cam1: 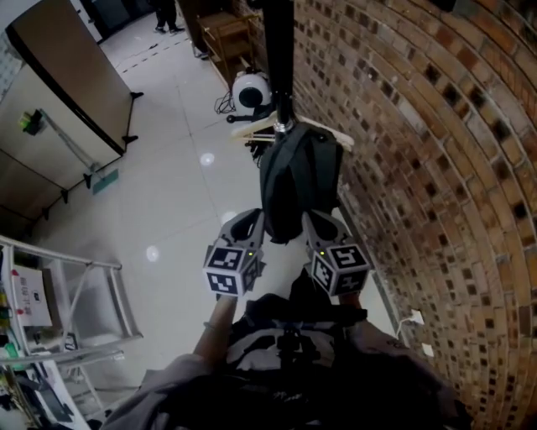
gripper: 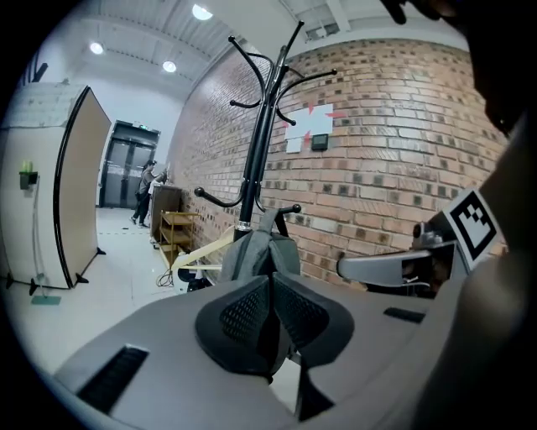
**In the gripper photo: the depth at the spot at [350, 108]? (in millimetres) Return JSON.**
{"estimate_mm": 487}

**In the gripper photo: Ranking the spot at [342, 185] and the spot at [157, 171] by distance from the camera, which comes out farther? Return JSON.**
{"estimate": "spot at [157, 171]"}

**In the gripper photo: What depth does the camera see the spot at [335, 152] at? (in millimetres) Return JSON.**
{"estimate_mm": 552}

